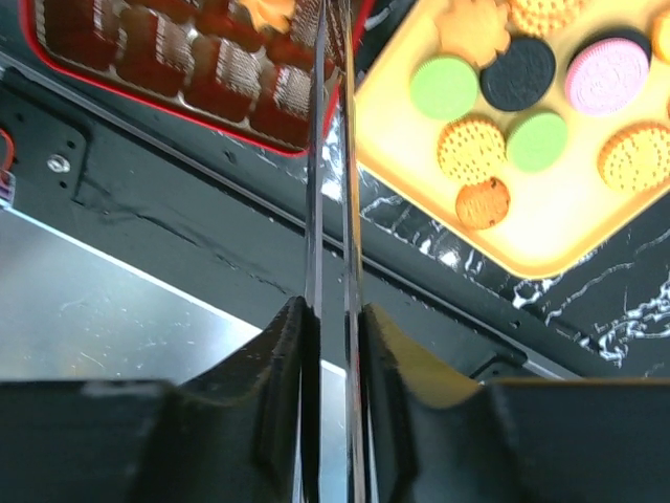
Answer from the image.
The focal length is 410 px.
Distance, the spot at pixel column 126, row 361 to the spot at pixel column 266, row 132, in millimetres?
About 342 mm apart.
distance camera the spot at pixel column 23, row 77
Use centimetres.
Depth: 30.7 cm.
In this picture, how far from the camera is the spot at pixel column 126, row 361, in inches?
Roughly 18.1 in.
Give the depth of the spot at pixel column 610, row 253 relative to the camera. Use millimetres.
I'd estimate 337 mm.
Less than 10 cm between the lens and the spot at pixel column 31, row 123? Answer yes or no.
No.
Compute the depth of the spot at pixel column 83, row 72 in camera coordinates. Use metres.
Roughly 0.246 m from the viewpoint.
